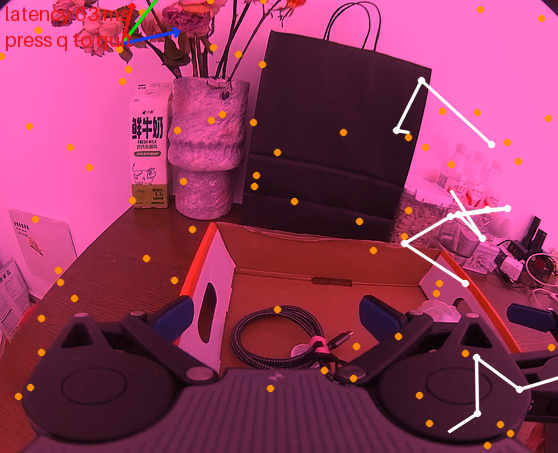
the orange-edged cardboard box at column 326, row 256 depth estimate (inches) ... 13.0
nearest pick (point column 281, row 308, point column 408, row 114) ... point column 281, row 308
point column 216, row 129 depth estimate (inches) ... 14.1
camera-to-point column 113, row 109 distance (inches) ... 17.9
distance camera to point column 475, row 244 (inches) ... 15.7
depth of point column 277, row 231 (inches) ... 12.4
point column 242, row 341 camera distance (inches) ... 9.7
